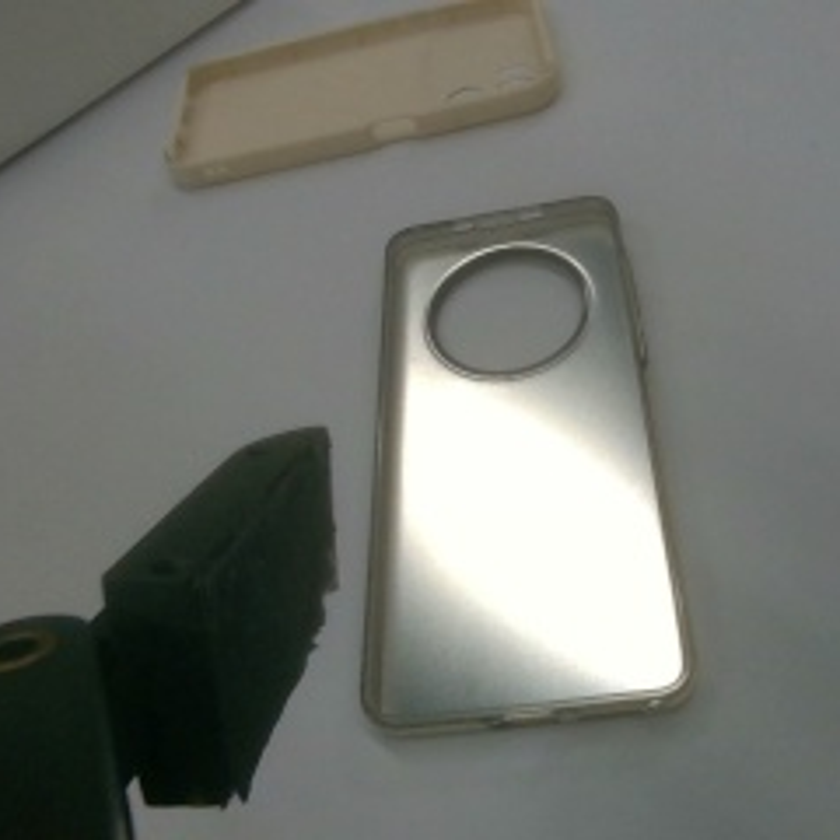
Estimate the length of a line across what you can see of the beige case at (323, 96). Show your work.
Actual size ≈ 16.7 cm
Edges: (175, 130), (551, 44)
Size in the image = sqrt((551 - 175)^2 + (130 - 44)^2) = 386 px
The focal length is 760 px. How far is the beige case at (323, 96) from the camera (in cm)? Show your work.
Distance = focal length * actual size / size in the image = 760 * 16.7 / 386 = 32.9 cm
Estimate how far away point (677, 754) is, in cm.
16.4
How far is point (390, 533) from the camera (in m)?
0.209
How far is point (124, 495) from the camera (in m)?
0.232
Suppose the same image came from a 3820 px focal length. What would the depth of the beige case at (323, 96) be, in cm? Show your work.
Distance = focal length * actual size / size in the image = 3820 * 16.7 / 386 = 165.3 cm
